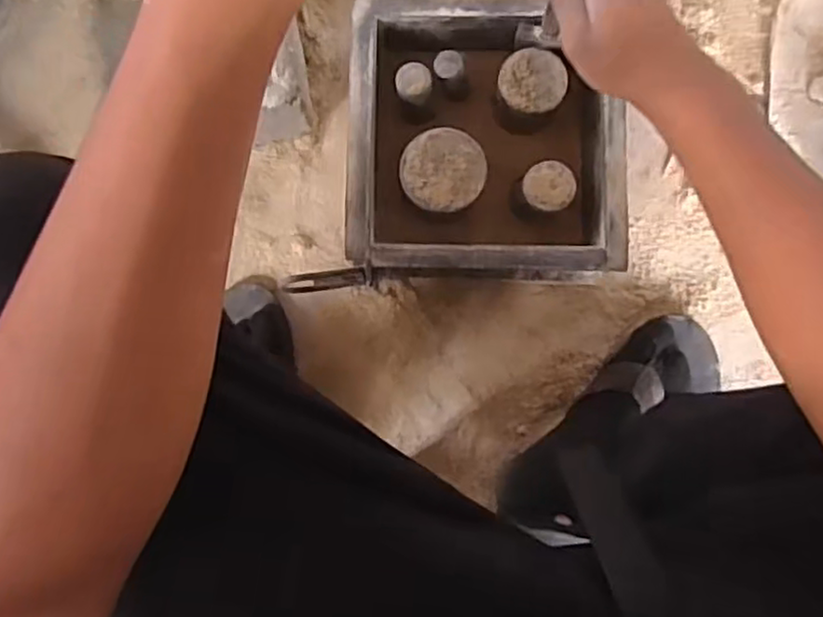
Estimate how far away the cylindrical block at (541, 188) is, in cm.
62.9
